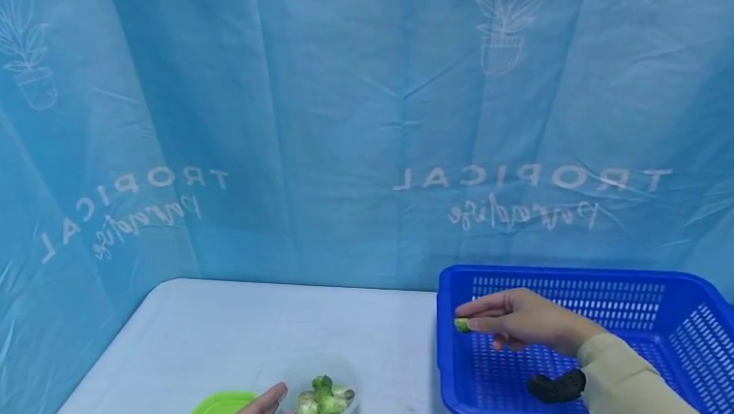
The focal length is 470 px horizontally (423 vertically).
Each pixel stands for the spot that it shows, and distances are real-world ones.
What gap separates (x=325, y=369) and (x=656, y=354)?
45.9cm

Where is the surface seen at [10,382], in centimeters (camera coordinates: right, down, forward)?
(-40.7, 22.1, 49.7)

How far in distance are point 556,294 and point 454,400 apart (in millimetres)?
300

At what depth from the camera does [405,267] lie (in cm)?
78.5

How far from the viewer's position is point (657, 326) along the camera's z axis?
67.2cm

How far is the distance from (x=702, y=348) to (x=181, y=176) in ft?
2.52

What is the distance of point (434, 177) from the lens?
71.2 cm

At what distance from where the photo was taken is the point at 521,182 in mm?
714

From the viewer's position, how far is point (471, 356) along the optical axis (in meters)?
0.56

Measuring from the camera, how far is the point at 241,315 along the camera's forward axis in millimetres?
763

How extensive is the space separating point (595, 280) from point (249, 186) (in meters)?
0.53

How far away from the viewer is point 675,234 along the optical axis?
71.3 cm

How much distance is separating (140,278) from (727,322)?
0.85m

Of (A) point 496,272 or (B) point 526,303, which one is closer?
(B) point 526,303

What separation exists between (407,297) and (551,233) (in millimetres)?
256

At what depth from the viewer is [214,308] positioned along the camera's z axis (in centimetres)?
78.2

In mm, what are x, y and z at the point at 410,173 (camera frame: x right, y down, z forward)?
(63, -53, 700)

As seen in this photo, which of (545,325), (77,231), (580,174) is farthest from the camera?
(580,174)

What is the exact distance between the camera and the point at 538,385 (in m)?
0.50

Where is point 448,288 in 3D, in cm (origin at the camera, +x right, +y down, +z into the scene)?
(11.0, 12.4, 64.0)

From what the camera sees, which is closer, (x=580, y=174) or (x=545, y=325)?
(x=545, y=325)

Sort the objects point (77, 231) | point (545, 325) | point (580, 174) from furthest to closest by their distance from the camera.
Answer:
point (580, 174), point (77, 231), point (545, 325)
